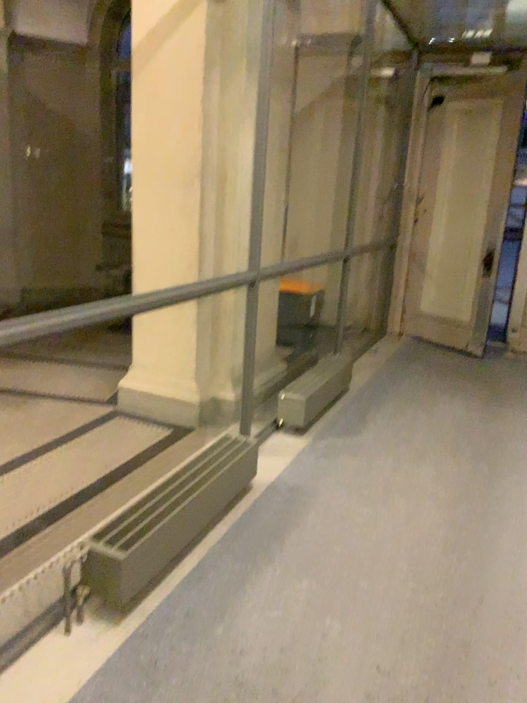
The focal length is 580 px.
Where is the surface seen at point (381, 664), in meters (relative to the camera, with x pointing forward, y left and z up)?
(2.15, -0.44, -1.18)

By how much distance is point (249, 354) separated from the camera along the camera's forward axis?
350 centimetres

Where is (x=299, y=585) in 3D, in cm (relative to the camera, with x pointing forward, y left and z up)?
(257, -16, -106)

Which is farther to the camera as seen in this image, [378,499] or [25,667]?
[378,499]

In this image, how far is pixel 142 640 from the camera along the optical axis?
2186mm

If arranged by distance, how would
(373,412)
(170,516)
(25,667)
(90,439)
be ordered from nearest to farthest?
(25,667) < (170,516) < (90,439) < (373,412)

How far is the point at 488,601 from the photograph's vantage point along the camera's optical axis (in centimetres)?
254

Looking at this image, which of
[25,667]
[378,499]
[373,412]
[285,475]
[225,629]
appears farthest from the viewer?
[373,412]

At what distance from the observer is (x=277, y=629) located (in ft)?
7.52

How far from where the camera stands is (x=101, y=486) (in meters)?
3.39

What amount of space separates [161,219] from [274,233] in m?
1.11

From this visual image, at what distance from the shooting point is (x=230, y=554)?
9.07 ft

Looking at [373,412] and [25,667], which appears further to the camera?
[373,412]

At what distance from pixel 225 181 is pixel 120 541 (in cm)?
247

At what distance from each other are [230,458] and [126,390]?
1414mm

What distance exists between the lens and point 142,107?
3777 millimetres

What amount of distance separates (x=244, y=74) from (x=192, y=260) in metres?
1.25

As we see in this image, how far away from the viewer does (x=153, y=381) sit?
13.8 feet

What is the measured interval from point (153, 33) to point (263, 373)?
252 cm

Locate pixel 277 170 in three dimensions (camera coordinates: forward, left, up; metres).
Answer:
(4.65, -0.12, 1.38)

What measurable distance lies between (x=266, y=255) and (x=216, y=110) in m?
1.25

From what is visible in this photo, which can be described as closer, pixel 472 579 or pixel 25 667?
pixel 25 667

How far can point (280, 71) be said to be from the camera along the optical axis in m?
4.47
